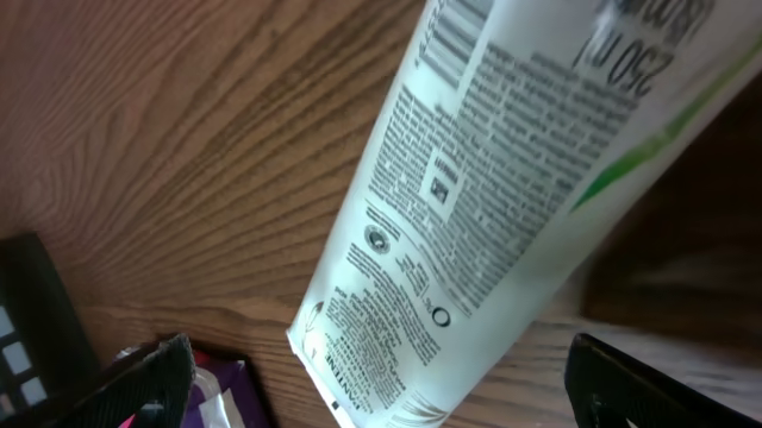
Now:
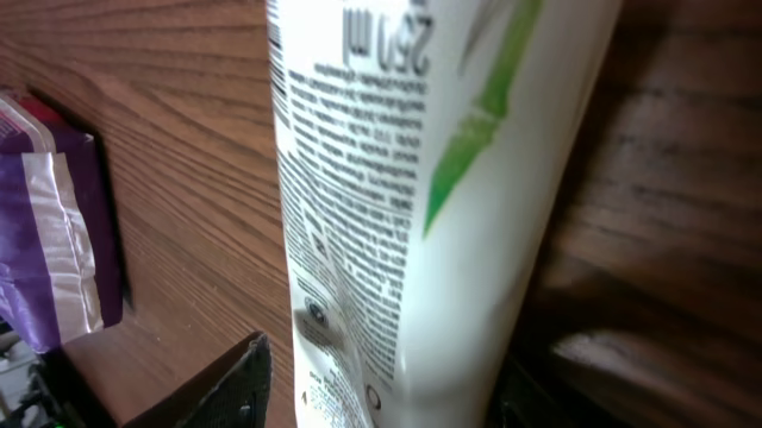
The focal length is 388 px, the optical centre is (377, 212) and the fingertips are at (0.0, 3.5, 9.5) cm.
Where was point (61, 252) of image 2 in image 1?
out of view
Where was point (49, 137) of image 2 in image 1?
[212, 378]
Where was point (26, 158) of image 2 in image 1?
[203, 408]
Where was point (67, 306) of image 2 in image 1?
out of view
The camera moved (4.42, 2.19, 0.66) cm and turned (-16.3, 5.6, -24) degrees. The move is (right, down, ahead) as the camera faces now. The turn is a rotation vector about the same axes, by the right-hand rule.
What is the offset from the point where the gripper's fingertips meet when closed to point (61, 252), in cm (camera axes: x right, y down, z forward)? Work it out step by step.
In image 1: out of view, so can't triangulate
Depth by eye ≈ 21.0 cm
Right of the camera ≈ -17.4 cm
Down from the camera ≈ 2.2 cm
Offset = (right, down, depth) − fingertips = (-17.4, 2.2, 21.0) − (0.0, 3.5, 9.5) = (-17.4, -1.3, 11.5) cm
Between the fingers? no
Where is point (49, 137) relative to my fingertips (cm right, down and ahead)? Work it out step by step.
In image 1: (212, 378)
Lens distortion: small
With the camera's turn undone = (212, 378) rotated by (16.3, -5.6, 24) degrees = (144, 180)
Parallax in x = 144 − 49 = 95 px
Pixels from centre = 144 − 377 = -233 px
Depth = (focal length × move right − pixels from centre × move ahead) ÷ parallax = (388 × 4.42 − (-233) × 0.66) ÷ 95 = (1714.96 − (-153.78)) ÷ 95 = 1868.74 ÷ 95 = 19.7 cm
Right of the camera ≈ -16.9 cm
Down from the camera ≈ -3.9 cm
Offset = (right, down, depth) − fingertips = (-16.9, -3.9, 19.7) − (0.0, 3.5, 9.5) = (-16.9, -7.4, 10.2) cm
Between the fingers? no
